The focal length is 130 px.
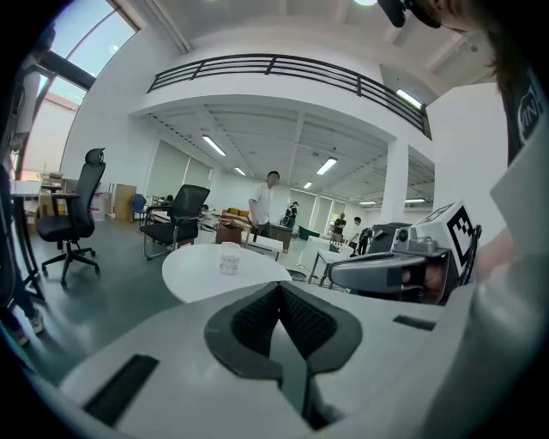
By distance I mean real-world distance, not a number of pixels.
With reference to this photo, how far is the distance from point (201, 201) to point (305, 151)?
2956mm

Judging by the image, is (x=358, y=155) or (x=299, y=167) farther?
(x=299, y=167)

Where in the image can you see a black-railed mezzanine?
(283, 71)

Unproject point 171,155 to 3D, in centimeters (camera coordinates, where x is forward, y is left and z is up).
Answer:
(342.3, 348.9, 211.1)

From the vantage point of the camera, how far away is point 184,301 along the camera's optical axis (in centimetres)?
24.7

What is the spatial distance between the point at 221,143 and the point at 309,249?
14.392 ft

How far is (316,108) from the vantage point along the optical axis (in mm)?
1395

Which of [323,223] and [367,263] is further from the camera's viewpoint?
[323,223]

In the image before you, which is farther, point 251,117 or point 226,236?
point 251,117

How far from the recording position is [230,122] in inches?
97.71

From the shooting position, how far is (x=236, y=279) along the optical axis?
423 mm

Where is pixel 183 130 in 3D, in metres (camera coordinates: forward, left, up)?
(3.006, 2.823, 2.674)

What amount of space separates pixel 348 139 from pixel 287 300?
301.5 cm

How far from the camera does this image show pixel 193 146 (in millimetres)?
4086

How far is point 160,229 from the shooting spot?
44.15 inches

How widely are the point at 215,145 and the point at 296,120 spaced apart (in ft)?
7.616

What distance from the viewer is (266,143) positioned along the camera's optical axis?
3.269 m

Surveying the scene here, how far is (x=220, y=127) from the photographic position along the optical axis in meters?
2.729
